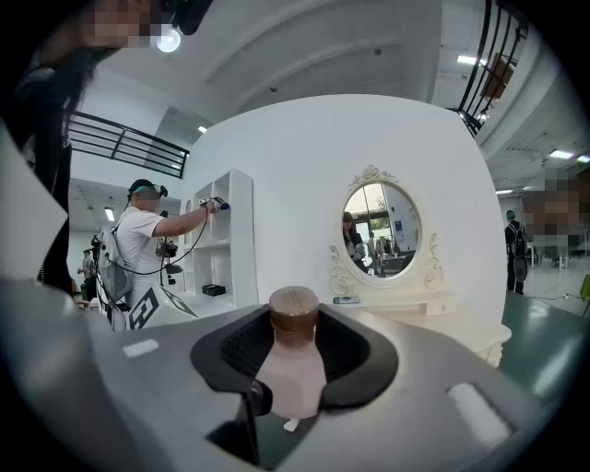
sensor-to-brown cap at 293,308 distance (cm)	8.9
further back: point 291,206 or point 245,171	point 245,171
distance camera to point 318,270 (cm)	88.3
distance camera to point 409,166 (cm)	63.3
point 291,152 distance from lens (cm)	106.2
